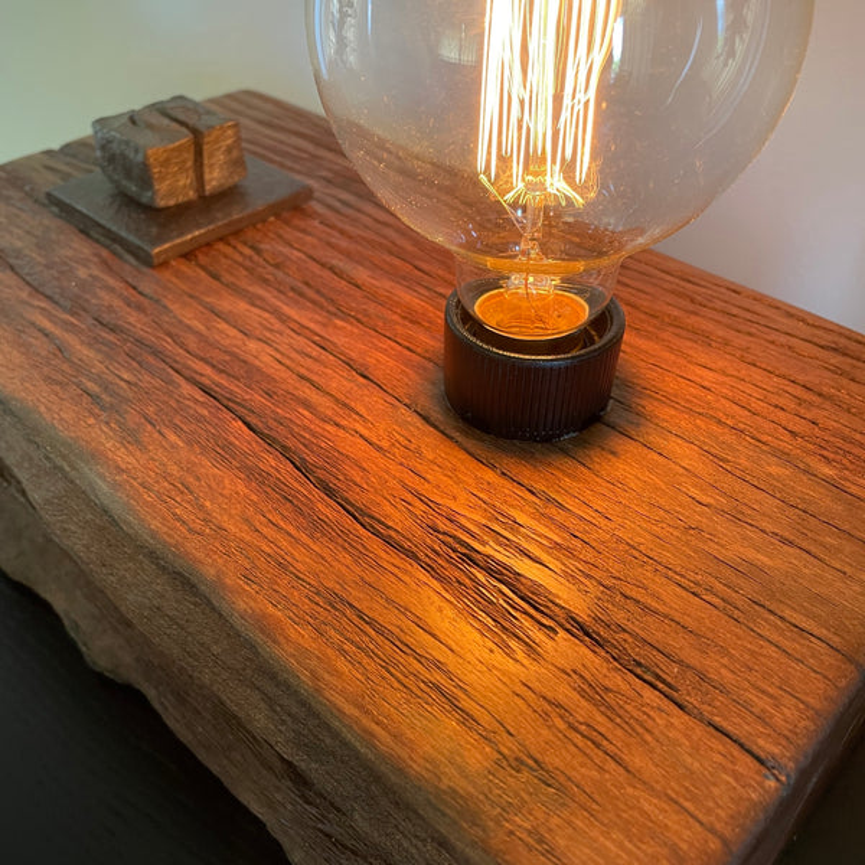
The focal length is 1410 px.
the wooden wedge block at (x=147, y=157) z distance from camera = 43.1 centimeters.
